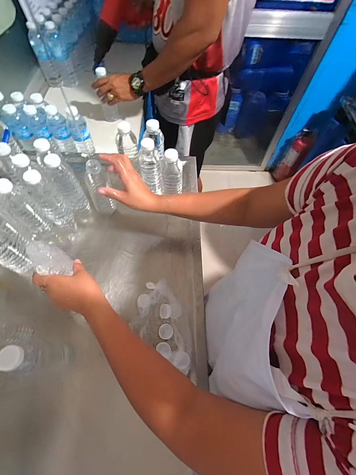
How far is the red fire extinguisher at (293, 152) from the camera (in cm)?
164.9
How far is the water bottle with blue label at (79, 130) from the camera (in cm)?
68.5
